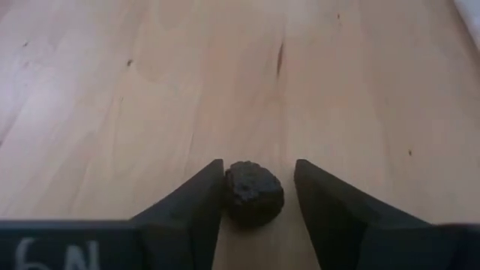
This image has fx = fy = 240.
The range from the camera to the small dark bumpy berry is 9 centimetres.
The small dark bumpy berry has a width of 2 centimetres.
